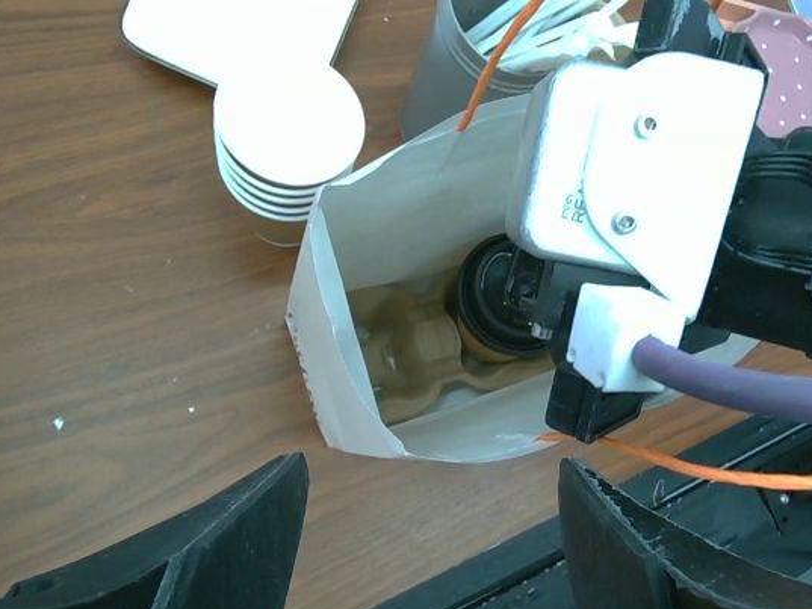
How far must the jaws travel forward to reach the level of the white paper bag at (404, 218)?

20.1 cm

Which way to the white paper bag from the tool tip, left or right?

Left

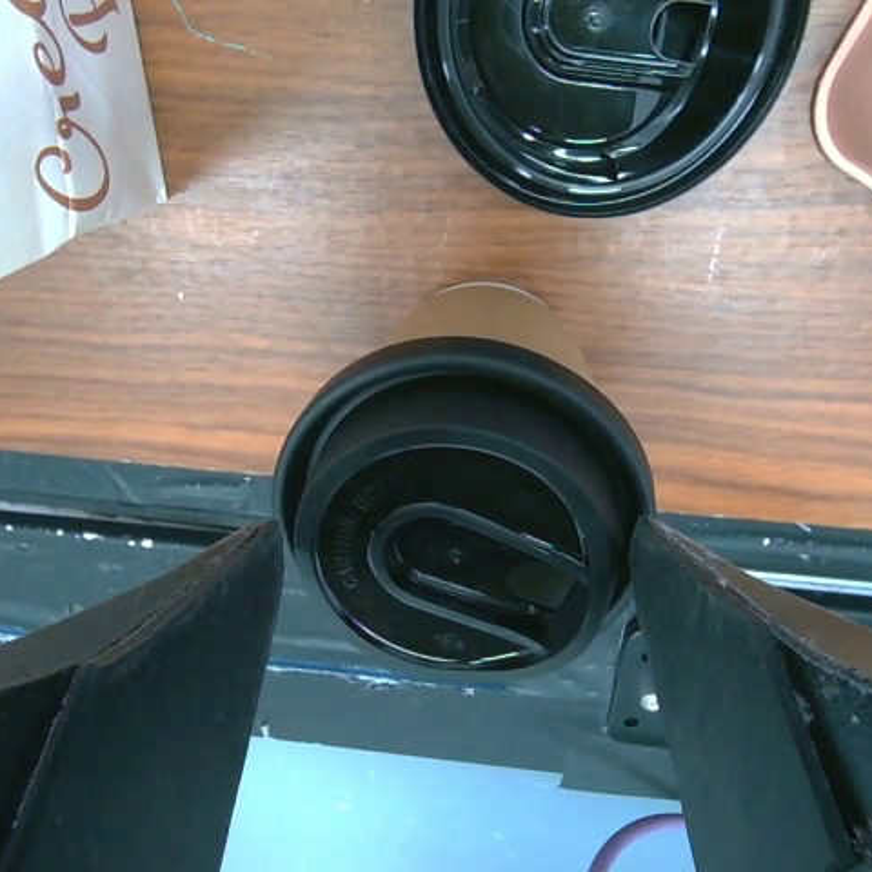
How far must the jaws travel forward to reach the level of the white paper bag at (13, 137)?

6.7 cm

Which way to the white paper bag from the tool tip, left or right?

Left

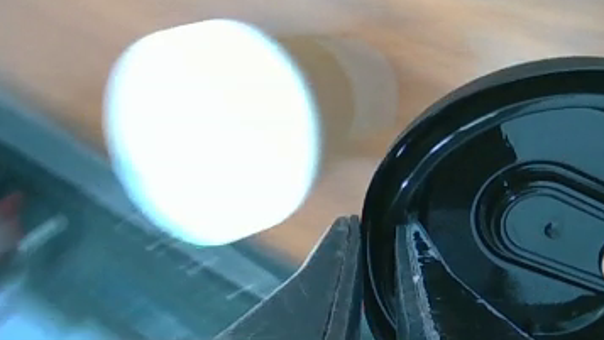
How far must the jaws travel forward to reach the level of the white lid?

9.9 cm

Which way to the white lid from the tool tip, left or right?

Left

